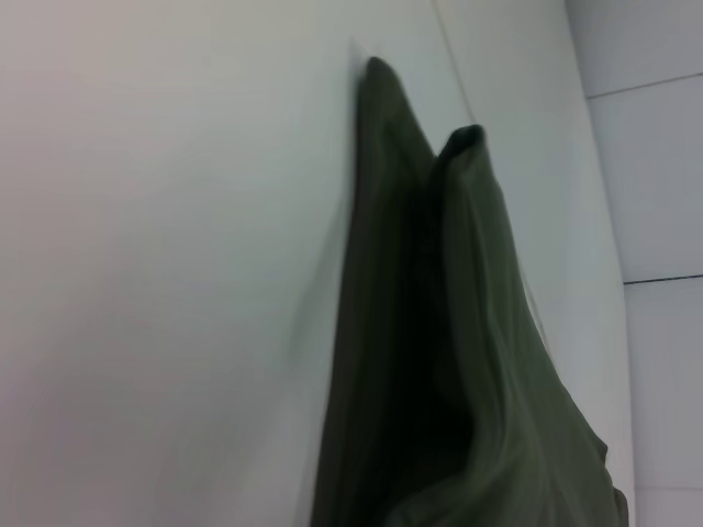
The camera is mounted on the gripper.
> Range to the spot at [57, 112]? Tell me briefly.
Roughly 116 millimeters from the viewpoint.
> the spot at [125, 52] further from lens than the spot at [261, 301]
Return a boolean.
false
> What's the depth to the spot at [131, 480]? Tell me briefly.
Roughly 121 millimeters.
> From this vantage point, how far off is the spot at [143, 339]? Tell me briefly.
128 millimeters from the camera.
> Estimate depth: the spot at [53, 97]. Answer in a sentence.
The camera is 116 millimeters from the spot at [53, 97].
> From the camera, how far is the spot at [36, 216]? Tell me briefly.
Estimated at 110 millimeters.
